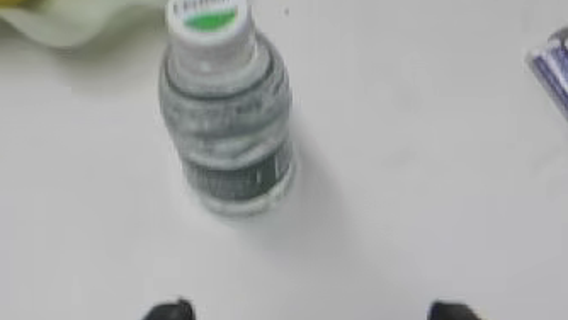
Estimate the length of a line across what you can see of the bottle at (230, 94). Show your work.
Real size ~ 5.5 cm
Opposite edges: (160, 100), (289, 90)
Size in pixels = sqrt((289 - 160)**2 + (100 - 90)**2) = 129 px
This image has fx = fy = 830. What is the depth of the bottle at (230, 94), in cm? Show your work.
Depth = focal length * real size / size in pixels = 830 * 5.5 / 129 = 35.4 cm
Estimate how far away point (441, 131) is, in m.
0.47
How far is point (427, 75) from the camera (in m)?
0.48
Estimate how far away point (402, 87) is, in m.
0.48
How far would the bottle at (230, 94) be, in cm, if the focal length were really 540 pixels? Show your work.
Depth = focal length * real size / size in pixels = 540 * 5.5 / 129 = 23.0 cm
